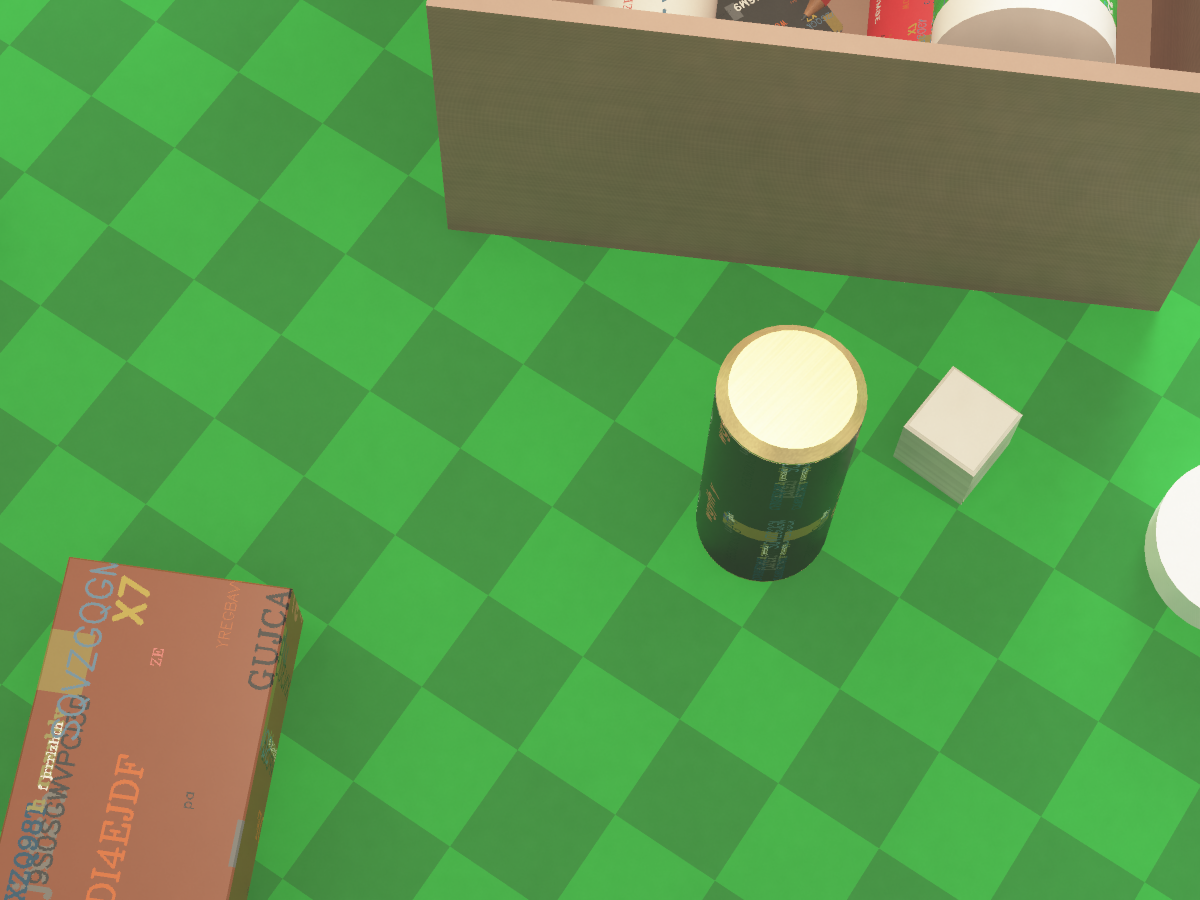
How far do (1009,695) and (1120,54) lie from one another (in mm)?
297

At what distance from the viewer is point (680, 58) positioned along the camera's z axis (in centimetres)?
82.3

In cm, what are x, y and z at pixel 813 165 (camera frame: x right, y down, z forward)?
(8.2, -10.9, 88.2)

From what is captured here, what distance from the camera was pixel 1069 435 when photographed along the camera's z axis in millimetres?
938

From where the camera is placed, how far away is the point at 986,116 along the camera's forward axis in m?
0.834

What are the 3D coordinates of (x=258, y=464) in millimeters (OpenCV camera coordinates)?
(-138, 6, 927)

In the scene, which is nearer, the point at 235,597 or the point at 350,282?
the point at 235,597

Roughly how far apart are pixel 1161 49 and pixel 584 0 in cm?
25.0

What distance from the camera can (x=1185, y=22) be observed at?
0.935 meters

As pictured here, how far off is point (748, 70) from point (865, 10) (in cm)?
20.3

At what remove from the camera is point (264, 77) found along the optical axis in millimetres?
995

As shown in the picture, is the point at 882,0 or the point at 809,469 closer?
the point at 809,469

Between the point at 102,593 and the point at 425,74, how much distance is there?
27.8cm

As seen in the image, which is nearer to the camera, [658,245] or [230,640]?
[230,640]

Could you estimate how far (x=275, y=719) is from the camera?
86.8cm

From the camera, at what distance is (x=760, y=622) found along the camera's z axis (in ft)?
2.970

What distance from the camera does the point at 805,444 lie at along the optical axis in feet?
2.589

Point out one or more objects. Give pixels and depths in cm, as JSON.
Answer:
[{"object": "block", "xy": [957, 435], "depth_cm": 90.0}]
